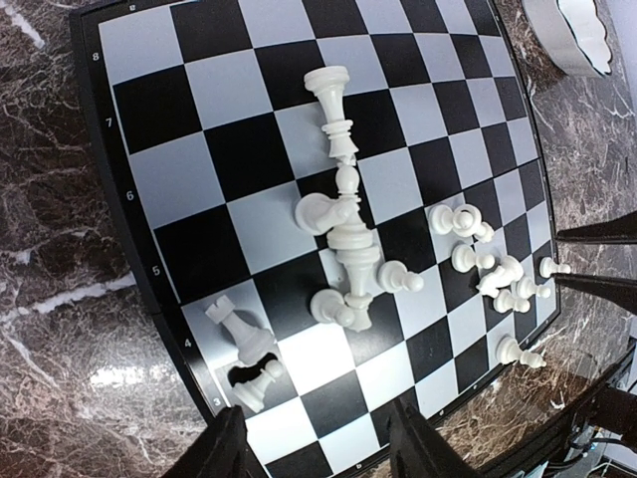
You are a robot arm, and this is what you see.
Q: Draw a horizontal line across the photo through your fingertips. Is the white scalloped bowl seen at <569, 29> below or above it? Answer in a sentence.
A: In the photo, the white scalloped bowl seen at <569, 29> is above the fingertips.
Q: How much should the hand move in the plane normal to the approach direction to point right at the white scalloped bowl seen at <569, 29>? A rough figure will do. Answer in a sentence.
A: Translate 22 centimeters to the right and 17 centimeters up.
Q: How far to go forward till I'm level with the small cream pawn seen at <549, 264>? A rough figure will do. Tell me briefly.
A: Close to 13 centimeters.
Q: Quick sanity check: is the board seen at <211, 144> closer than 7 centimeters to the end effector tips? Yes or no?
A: No.
